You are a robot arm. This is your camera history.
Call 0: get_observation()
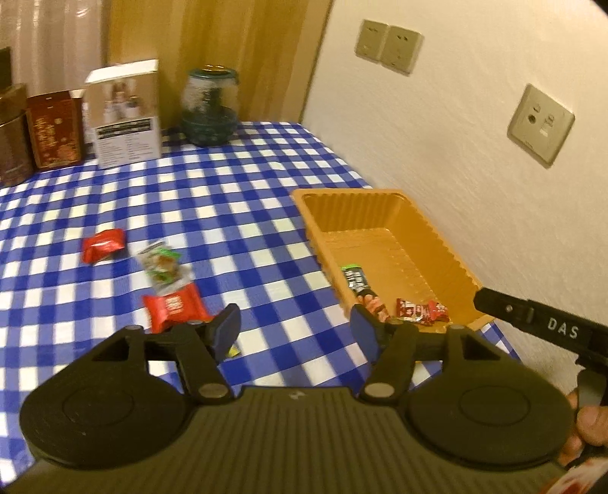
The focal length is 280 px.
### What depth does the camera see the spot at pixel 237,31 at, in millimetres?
503

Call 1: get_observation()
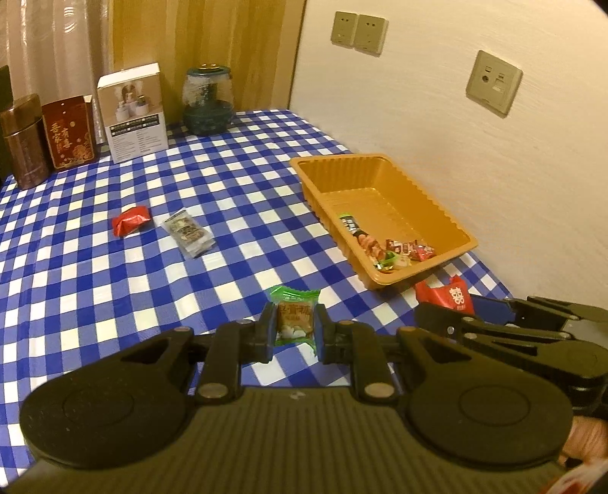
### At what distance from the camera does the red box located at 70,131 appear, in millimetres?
427

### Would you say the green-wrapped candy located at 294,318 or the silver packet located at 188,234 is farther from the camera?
silver packet

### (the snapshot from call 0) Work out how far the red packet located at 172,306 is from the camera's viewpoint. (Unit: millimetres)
271

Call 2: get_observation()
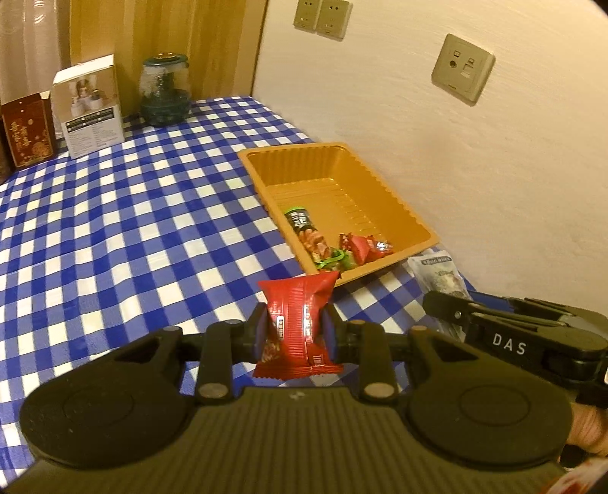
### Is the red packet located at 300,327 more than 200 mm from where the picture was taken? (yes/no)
No

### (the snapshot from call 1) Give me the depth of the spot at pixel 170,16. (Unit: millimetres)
455

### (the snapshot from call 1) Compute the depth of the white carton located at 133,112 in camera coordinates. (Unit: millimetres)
466

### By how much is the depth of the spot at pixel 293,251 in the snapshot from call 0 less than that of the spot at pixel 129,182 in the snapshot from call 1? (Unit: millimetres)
73

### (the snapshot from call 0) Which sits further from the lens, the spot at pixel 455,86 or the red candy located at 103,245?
spot at pixel 455,86

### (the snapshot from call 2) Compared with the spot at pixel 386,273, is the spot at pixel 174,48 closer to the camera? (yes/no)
No

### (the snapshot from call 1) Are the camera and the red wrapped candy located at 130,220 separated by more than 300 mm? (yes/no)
Yes

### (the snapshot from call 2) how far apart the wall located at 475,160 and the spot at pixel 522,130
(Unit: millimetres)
94

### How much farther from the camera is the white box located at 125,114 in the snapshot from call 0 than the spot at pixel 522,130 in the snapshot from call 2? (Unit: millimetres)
131

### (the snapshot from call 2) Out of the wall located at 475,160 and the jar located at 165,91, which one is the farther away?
jar

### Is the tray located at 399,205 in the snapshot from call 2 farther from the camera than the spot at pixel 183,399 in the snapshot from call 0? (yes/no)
Yes

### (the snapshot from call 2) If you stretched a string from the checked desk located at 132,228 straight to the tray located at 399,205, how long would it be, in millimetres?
406

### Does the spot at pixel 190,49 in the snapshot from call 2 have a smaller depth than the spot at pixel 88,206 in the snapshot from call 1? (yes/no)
No

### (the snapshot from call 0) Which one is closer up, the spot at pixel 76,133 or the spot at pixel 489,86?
spot at pixel 489,86

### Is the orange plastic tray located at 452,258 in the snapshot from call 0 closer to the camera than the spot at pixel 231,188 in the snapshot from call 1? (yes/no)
Yes

